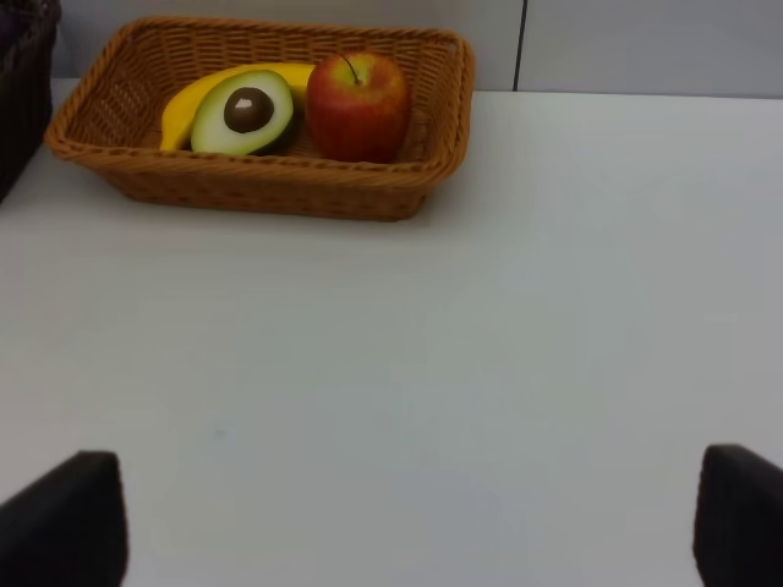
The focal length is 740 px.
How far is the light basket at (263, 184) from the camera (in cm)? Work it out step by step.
Physical size: about 30.0 cm
Edge pixels: (59, 107), (468, 128)
Size in the image = sqrt((468 - 59)^2 + (128 - 107)^2) = 410 px
Distance from the camera = focal length * physical size / size in the image = 740 * 30.0 / 410 = 54.1 cm
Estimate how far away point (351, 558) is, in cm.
39.6
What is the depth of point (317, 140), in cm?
58.0
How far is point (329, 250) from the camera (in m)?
0.552
